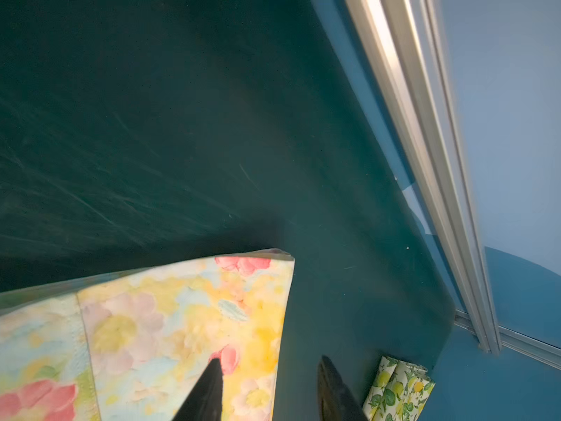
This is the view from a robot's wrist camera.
**Which one is less deep in the scene, the cream lemon skirt @ (398, 389) or point (172, 60)?**
Point (172, 60) is closer.

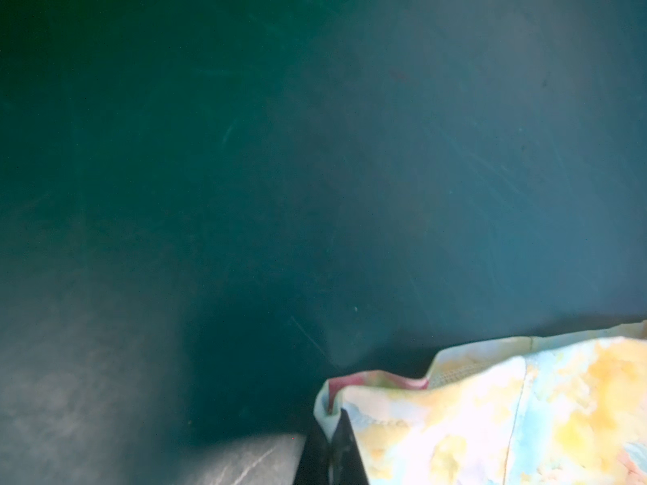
**Which one is less deep in the scene, point (116, 151) or the skirt @ (533, 411)?**
Point (116, 151) is closer.

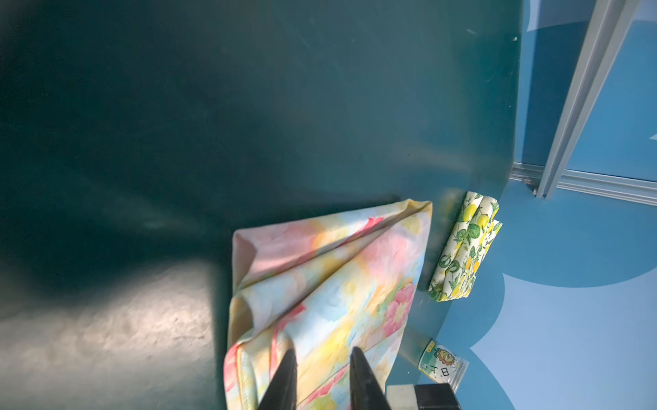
**Which one is less deep in the scene, the folded cloth @ (338, 277) or point (456, 151)?**
The folded cloth @ (338, 277) is closer.

